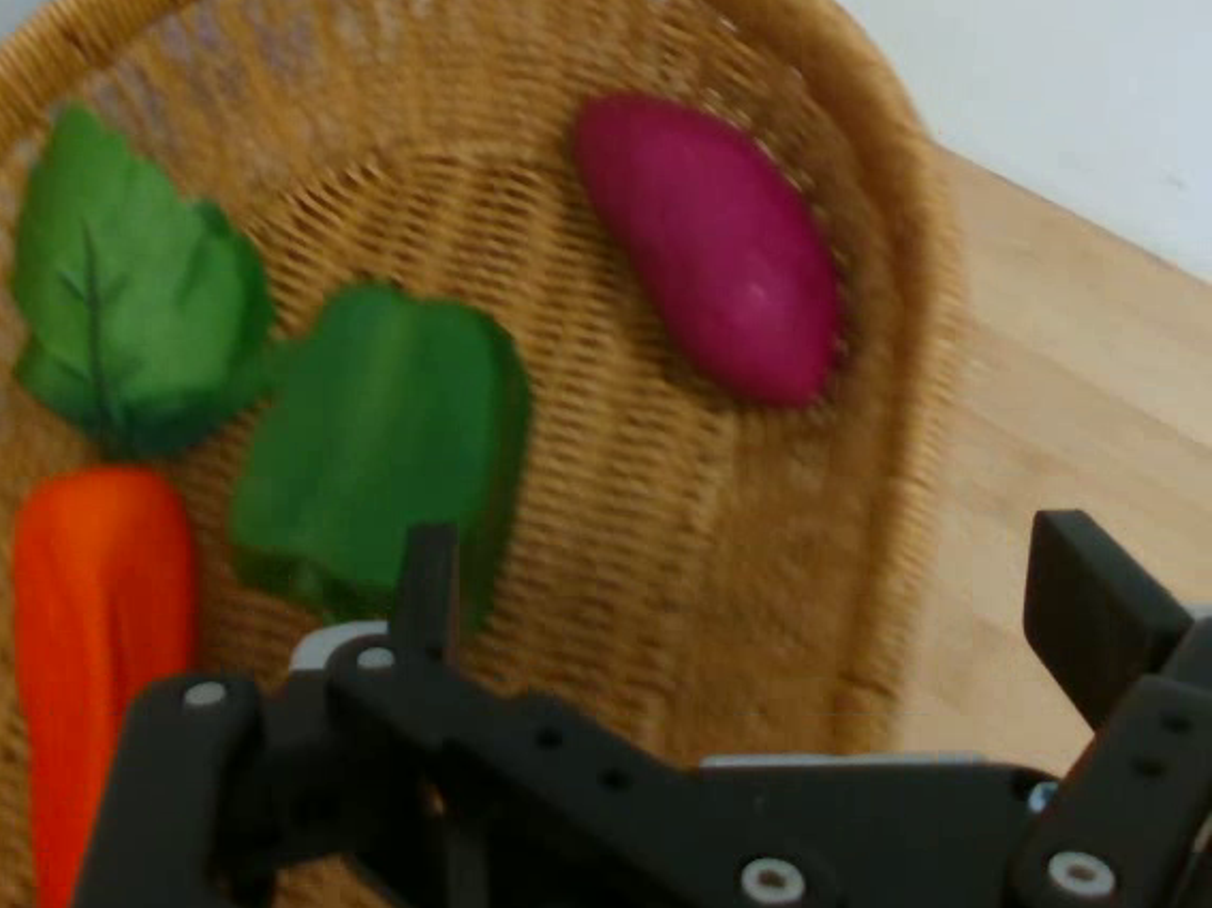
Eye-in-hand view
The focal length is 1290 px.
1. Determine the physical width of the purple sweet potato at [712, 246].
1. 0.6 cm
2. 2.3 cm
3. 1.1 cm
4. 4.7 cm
4
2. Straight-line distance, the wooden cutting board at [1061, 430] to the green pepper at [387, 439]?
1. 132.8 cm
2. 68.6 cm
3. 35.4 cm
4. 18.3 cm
4
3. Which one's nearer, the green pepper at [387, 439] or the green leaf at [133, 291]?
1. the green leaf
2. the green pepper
2
